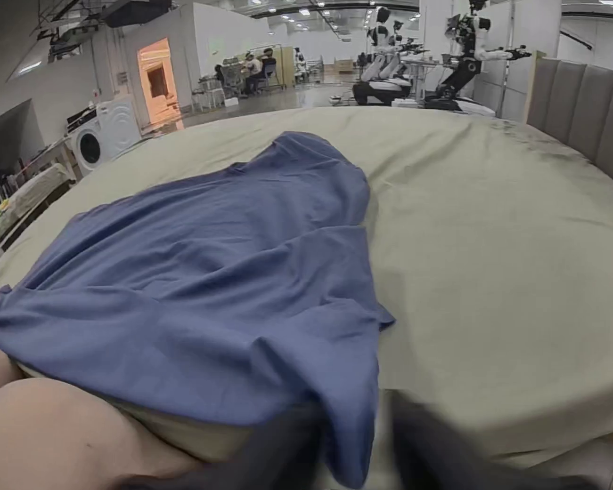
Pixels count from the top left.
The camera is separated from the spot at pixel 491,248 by 9.5 in.
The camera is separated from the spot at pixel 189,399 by 4.8 in.
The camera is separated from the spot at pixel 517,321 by 6.5 in.
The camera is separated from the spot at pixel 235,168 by 17.8 in.
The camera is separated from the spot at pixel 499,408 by 4.6 in.
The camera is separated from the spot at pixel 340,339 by 5.3 in.
